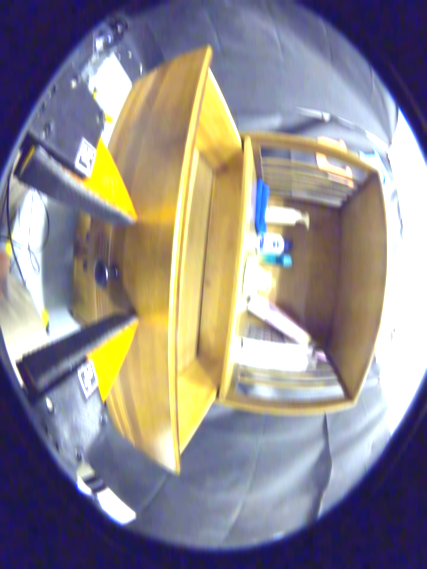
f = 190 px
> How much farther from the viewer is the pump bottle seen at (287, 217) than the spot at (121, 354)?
16.8 in
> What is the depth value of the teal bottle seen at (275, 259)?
23.5 in
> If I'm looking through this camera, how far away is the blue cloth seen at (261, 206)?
19.4 in
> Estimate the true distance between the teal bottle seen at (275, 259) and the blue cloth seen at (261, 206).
7.4 in
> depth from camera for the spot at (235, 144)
11.4 in
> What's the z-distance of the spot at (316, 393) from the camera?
30.3 in
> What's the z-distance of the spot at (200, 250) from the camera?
16.3 in
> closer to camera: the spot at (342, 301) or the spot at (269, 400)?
the spot at (269, 400)
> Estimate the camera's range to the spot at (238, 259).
12.9 in
